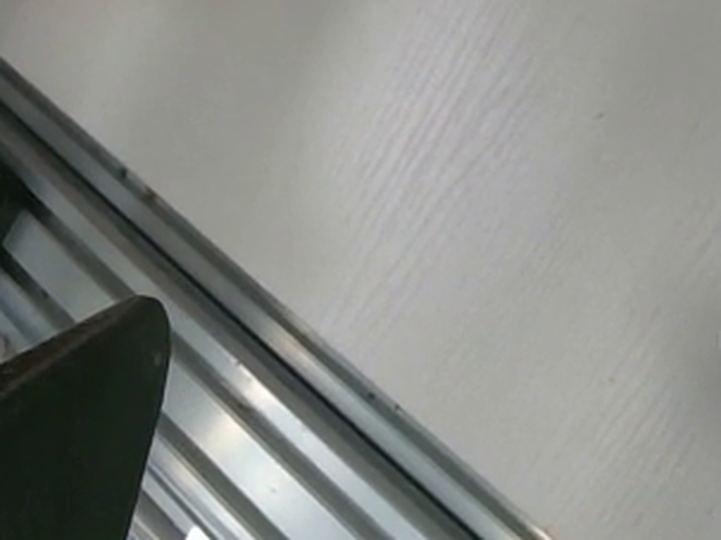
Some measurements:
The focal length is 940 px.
**What distance is the surface at x=605, y=517 from the camera at?
a. 0.642 meters
b. 2.861 meters
c. 0.304 meters
d. 1.356 meters**
c

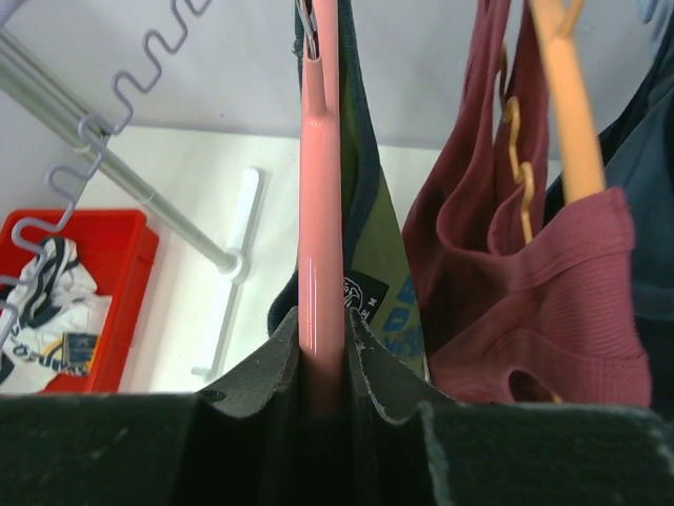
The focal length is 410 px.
**What distance is the surface at x=631, y=19 from the camera at?
a. 0.252 meters
b. 0.439 meters**
b

